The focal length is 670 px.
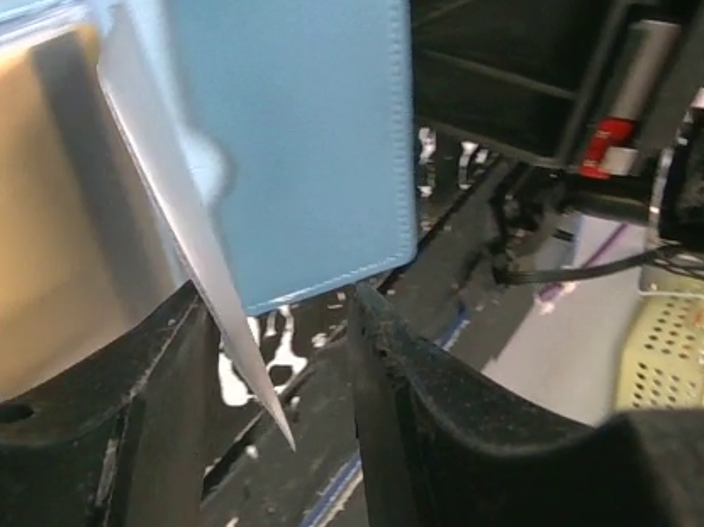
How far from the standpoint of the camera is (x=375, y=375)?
101mm

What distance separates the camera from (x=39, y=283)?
0.147 meters

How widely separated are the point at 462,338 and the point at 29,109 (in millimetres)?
287

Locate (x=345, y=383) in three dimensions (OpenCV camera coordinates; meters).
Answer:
(-0.003, 0.052, 0.295)

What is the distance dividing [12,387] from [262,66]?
0.096 m

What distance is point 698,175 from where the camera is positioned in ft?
1.217

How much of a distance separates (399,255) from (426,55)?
0.201 feet

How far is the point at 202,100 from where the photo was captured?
16.0 centimetres

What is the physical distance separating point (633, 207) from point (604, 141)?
233 millimetres

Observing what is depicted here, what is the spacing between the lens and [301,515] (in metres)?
0.290

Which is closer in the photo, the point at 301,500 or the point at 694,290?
the point at 301,500

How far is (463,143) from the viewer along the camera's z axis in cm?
33.0

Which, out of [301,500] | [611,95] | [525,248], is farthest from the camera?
[525,248]

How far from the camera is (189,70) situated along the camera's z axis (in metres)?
0.155

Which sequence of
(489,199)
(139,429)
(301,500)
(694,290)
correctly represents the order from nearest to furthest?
1. (139,429)
2. (301,500)
3. (489,199)
4. (694,290)

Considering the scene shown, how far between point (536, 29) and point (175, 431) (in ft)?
0.481

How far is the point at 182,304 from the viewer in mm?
122

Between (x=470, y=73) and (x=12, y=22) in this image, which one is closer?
(x=12, y=22)

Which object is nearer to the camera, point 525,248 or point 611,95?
point 611,95

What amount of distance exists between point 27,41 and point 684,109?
0.533 feet

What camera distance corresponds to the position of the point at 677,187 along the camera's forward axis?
1.261 ft

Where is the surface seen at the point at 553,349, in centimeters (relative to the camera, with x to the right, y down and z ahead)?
(15.6, 6.6, 54.2)

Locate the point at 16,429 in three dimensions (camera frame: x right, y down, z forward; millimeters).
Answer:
(-34, 17, 66)
